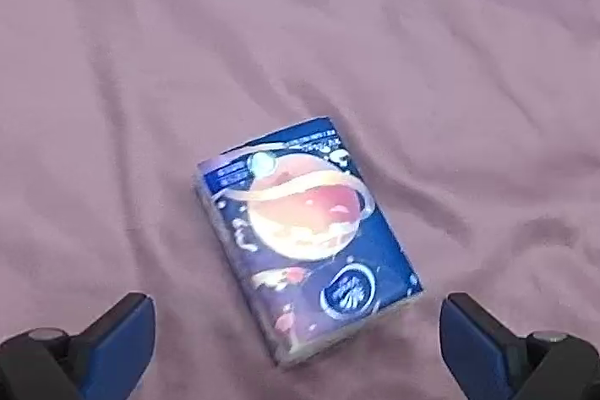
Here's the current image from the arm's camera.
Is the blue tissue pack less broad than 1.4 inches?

No.

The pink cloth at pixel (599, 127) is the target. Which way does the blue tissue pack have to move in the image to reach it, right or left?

Right.

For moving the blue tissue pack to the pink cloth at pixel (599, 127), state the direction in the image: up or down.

Up.

